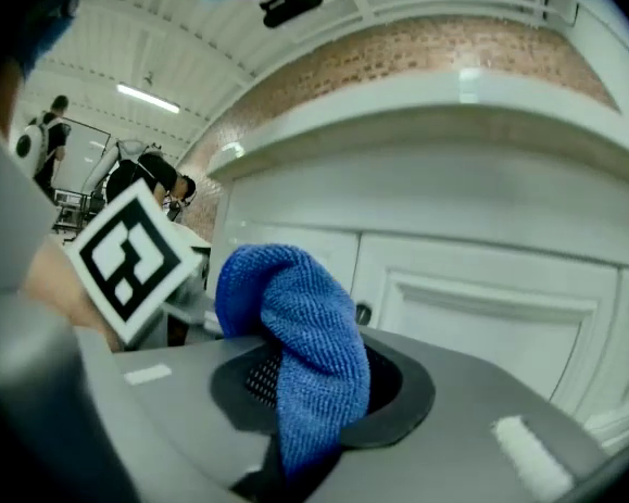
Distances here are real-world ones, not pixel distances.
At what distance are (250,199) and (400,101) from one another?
0.869 feet

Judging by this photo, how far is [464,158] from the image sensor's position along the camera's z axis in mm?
105

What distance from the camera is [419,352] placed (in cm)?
6.1

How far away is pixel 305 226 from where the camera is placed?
20.6 cm

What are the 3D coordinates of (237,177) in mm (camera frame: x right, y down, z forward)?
(-154, -144, 292)

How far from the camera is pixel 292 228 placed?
0.713ft

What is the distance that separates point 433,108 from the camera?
0.086m

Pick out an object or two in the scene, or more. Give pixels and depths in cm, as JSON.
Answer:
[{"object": "blue cloth", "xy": [297, 342], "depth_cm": 6.5}]

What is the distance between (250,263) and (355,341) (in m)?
0.059

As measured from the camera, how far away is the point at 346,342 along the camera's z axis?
6.2cm

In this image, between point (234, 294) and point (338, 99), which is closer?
point (234, 294)

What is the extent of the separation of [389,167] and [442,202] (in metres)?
0.064

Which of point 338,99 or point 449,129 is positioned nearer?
point 449,129

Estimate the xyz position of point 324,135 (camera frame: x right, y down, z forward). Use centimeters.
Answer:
(0.9, -12.6, 15.3)

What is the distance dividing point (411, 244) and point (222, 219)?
366mm

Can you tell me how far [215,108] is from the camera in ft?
7.159

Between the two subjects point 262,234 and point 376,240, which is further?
point 262,234

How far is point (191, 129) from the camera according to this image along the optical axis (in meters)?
2.728
